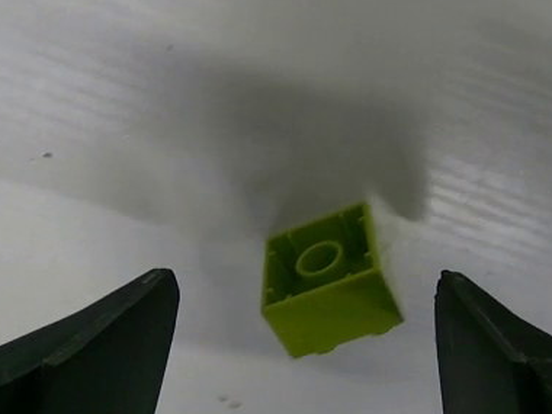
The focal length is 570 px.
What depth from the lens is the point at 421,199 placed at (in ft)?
0.515

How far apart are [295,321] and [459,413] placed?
0.045 meters

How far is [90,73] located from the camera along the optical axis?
14.2 centimetres

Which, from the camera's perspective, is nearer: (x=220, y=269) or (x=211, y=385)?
(x=220, y=269)

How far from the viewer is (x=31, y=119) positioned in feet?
0.489

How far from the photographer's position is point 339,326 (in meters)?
0.141

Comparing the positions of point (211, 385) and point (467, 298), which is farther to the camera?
point (211, 385)

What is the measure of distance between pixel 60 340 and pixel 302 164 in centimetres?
7.8

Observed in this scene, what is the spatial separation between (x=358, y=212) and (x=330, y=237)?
0.010 m

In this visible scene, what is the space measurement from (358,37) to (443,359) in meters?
0.078

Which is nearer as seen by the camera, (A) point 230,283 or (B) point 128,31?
(B) point 128,31

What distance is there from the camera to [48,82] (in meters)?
0.144

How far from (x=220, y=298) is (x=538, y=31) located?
11.6 centimetres

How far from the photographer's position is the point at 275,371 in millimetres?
195

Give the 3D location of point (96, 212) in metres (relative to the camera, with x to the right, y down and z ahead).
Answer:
(-0.050, 0.002, 0.163)

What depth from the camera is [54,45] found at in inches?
5.47

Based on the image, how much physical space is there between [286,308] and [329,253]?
2.0 cm

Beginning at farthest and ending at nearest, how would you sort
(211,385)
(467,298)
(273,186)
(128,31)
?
(211,385) → (273,186) → (128,31) → (467,298)

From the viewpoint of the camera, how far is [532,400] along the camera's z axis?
0.232 feet

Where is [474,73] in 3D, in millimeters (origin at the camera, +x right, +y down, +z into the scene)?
(49, -33, 138)

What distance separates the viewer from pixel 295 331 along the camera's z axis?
0.467 feet

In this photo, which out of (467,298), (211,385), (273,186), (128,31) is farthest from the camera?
(211,385)

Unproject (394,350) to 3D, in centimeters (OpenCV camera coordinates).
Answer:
(4.0, 4.8, 18.8)
